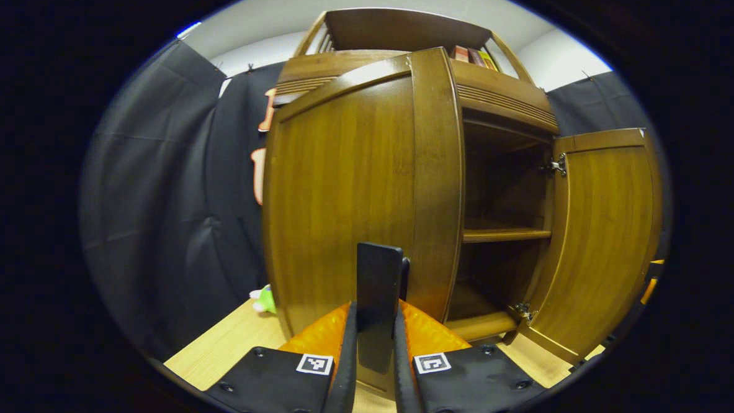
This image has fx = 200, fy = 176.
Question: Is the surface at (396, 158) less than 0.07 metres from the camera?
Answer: No.

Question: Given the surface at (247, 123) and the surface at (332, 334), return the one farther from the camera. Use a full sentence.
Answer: Of the surface at (247, 123) and the surface at (332, 334), the more distant from the viewpoint is the surface at (247, 123).

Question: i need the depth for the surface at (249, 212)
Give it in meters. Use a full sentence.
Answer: The surface at (249, 212) lies at roughly 0.842 metres from the camera.

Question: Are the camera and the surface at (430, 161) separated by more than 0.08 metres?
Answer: Yes.

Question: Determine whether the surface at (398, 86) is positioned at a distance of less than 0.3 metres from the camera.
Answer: Yes.

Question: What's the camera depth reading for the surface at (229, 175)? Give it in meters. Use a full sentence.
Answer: The depth of the surface at (229, 175) is 0.794 metres.

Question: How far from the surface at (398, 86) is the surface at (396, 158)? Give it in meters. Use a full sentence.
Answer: The direct distance between the surface at (396, 158) and the surface at (398, 86) works out to 0.079 metres.

